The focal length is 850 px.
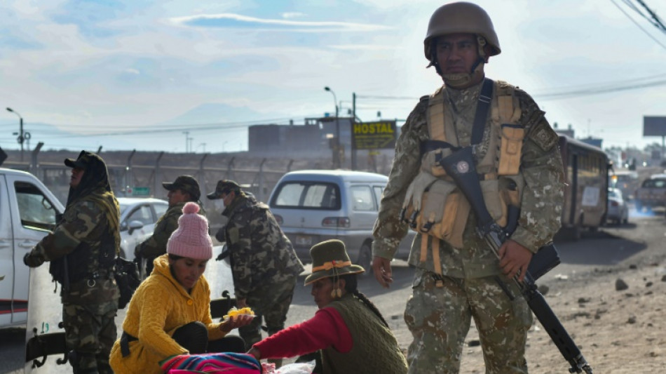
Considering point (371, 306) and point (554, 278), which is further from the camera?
point (554, 278)

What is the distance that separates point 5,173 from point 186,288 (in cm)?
449

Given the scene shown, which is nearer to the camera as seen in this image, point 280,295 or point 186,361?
point 186,361

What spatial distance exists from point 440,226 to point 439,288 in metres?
0.27

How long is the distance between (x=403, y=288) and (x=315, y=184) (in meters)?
2.14

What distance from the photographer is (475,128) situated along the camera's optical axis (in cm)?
368

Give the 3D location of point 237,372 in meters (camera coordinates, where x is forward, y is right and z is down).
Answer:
(3.33, -0.38, 0.73)

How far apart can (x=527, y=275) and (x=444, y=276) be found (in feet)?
1.17

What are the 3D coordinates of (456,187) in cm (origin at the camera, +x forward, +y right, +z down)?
(362, 53, 0)

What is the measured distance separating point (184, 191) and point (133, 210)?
21.5 ft

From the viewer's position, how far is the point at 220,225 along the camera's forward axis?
98.4 feet

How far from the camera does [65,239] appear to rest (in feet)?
18.1

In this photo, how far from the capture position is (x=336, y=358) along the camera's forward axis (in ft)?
12.6

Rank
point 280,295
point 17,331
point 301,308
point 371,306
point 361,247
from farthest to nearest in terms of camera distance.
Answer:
1. point 361,247
2. point 301,308
3. point 17,331
4. point 280,295
5. point 371,306

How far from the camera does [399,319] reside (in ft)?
33.1

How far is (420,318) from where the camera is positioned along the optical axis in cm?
361

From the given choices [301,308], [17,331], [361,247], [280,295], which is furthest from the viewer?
[361,247]

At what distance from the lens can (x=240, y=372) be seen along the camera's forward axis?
132 inches

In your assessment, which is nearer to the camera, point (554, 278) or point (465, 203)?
point (465, 203)

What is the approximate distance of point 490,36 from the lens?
147 inches

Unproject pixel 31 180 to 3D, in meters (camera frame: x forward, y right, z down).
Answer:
(8.23, -2.93, -0.06)

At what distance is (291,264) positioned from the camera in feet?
22.6

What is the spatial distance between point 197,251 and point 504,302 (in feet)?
5.04
